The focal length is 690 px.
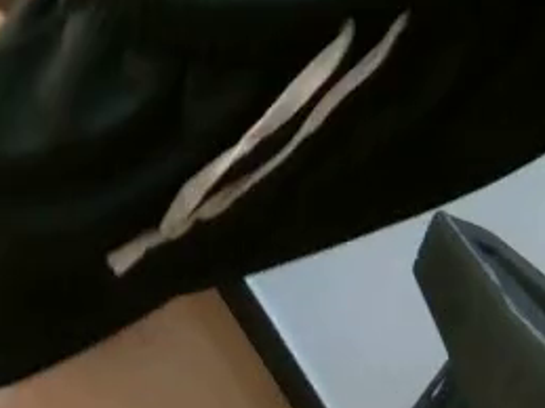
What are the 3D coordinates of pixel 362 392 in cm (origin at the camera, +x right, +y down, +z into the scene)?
(21.2, 45.4, 168.4)

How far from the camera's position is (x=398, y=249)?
1560 millimetres

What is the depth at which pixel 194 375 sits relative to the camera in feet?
5.132

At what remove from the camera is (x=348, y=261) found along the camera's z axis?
1.617 metres

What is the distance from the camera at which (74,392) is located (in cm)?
128.0

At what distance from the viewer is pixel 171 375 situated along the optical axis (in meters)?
1.505

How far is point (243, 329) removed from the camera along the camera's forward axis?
1.778 m

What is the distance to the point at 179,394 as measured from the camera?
1498mm

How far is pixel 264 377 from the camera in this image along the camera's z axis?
1.750m

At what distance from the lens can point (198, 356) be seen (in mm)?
1609
